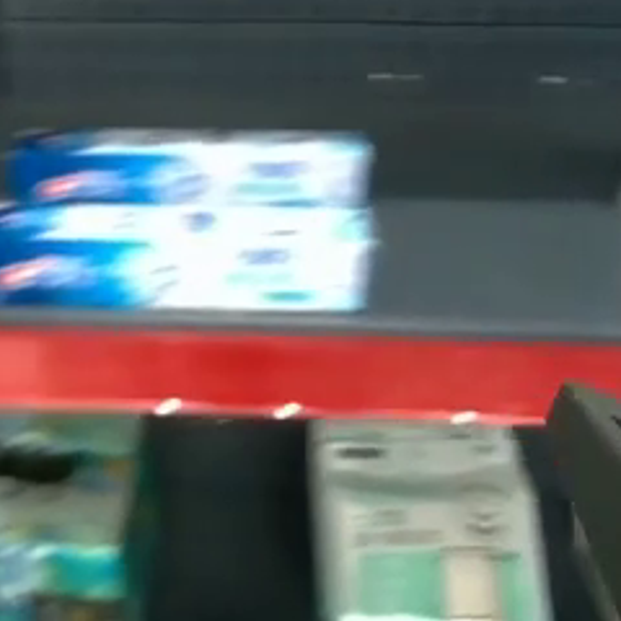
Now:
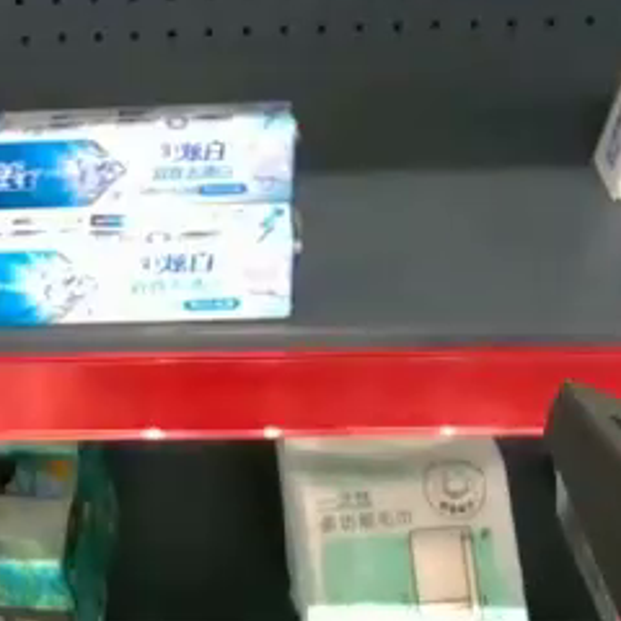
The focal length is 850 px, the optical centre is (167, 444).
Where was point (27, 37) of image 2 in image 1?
[119, 70]
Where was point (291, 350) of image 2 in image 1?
[345, 335]
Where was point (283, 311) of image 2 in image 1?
[348, 304]
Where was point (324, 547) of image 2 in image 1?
[358, 559]
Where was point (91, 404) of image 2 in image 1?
[168, 380]
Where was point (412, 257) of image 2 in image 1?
[463, 269]
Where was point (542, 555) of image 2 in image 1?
[564, 585]
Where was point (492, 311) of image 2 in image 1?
[536, 315]
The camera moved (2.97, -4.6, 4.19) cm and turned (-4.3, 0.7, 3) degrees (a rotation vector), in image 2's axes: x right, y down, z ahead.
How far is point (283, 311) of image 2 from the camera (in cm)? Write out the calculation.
Same point in image 1: (348, 304)
Lens distortion: small
With the camera's turn undone = (348, 304) rotated by (4.3, -0.7, -3) degrees = (331, 229)
Shift in y = 229 − 311 = -82 px
Pixels from centre = 229 − 444 = -215 px
Depth = (focal length × move down − pixels from centre × move ahead) / shift = (850 × (-4.6) − (-215) × 4.19) / (-82) = (-3910 − (-900.85)) / (-82) = -3009.15 / (-82) = 36.7 cm
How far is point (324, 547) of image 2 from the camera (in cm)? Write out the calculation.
Same point in image 1: (358, 559)
Lens distortion: small
With the camera's turn undone = (358, 559) rotated by (4.3, -0.7, -3) degrees = (350, 485)
Shift in y = 485 − 547 = -62 px
Pixels from centre = 485 − 444 = 41 px
Depth = (focal length × move down − pixels from centre × move ahead) / shift = (850 × (-4.6) − 41 × 4.19) / (-62) = (-3910 − 171.79) / (-62) = -4081.79 / (-62) = 65.8 cm
